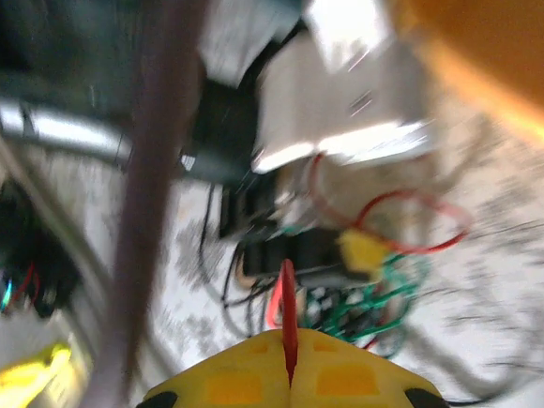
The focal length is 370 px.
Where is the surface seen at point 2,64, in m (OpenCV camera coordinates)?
(-0.081, -0.042, 0.113)

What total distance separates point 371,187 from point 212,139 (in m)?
0.132

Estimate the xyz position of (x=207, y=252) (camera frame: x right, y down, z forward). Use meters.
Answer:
(-0.055, 0.042, 0.316)

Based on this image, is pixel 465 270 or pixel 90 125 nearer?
pixel 90 125

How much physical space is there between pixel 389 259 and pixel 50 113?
203mm

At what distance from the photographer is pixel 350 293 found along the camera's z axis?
0.780ft

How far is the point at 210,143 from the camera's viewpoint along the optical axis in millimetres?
167

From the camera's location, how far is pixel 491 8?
227mm

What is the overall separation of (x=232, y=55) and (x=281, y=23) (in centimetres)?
5.3

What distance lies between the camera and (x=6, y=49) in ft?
0.355

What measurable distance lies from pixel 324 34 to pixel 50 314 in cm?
41.4

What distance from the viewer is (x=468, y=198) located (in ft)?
0.733

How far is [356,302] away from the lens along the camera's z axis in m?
0.237

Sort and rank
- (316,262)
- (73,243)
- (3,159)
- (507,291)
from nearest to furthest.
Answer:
(316,262) < (507,291) < (73,243) < (3,159)

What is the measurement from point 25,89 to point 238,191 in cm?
9.9

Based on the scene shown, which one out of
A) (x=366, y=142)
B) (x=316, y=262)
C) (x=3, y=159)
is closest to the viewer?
(x=366, y=142)

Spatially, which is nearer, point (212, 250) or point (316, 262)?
point (316, 262)

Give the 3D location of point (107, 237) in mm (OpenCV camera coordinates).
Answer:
(-170, 35, 382)

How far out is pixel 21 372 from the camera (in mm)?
338

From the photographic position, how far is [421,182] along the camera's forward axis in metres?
0.238

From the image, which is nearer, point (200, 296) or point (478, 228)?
point (478, 228)

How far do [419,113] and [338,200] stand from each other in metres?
0.144

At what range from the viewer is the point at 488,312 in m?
0.210
